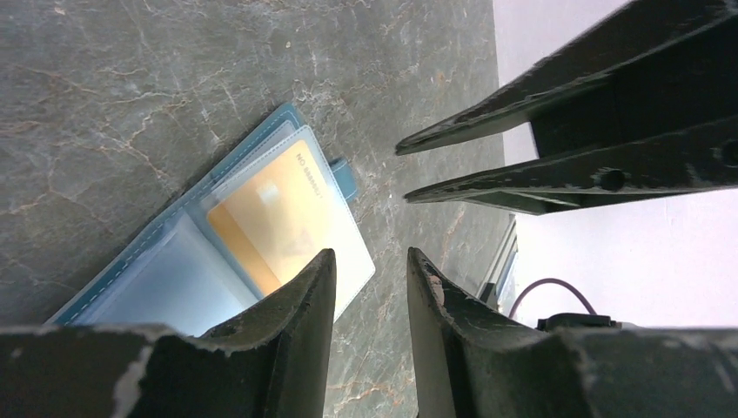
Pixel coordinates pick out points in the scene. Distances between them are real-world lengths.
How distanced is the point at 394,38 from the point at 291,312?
0.812 feet

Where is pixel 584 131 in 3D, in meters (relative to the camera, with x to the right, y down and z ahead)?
(0.090, -0.034, 0.161)

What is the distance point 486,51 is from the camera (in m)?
0.506

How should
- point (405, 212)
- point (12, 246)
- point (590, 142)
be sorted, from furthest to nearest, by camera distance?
point (405, 212) → point (590, 142) → point (12, 246)

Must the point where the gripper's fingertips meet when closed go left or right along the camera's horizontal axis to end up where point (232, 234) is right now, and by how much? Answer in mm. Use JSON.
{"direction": "left", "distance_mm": 52}

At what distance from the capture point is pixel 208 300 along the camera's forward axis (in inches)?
5.22

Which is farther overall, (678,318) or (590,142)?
(678,318)

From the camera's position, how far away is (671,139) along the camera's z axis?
12.1 centimetres

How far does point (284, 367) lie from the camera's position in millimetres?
64

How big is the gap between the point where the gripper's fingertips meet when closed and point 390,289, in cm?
13.6

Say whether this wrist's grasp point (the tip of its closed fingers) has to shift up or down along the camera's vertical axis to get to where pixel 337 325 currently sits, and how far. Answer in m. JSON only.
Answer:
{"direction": "down", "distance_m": 0.049}

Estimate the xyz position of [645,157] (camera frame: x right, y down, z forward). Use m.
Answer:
(0.092, -0.018, 0.126)

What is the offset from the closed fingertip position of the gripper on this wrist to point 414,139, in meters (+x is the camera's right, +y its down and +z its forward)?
(0.019, -0.049, 0.016)

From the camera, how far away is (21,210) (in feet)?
0.325

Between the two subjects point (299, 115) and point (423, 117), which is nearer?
point (299, 115)

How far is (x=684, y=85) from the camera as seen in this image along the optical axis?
5.00 inches

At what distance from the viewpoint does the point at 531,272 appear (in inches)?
28.28

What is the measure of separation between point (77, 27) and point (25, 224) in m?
0.058

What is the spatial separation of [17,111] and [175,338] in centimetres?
10.5

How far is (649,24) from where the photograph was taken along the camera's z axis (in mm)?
121

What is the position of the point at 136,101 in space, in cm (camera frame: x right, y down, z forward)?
(-7.9, -3.6, 12.4)

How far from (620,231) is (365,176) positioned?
54.6 cm

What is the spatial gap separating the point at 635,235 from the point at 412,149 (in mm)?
589

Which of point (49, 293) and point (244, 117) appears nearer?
point (49, 293)

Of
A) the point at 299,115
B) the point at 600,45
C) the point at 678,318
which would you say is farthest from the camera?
the point at 678,318

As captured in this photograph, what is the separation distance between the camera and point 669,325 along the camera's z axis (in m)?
0.624

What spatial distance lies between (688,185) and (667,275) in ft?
2.007
